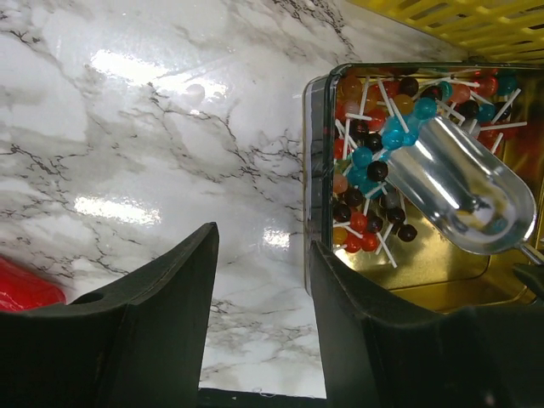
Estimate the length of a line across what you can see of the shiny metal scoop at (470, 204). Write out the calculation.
Real size: about 5.7 cm
Endpoints: (443, 234), (506, 166)
Size in the image = sqrt((506 - 443)^2 + (234 - 166)^2) = 93 px
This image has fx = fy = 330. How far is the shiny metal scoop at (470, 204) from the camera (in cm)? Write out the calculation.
Distance from the camera = focal length * real size / size in the image = 330 * 5.7 / 93 = 20.2 cm
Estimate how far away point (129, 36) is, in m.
0.202
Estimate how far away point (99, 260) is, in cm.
23.0
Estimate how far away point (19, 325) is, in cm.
3.8
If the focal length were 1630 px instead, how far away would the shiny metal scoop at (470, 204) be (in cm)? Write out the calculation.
Distance from the camera = focal length * real size / size in the image = 1630 * 5.7 / 93 = 99.9 cm
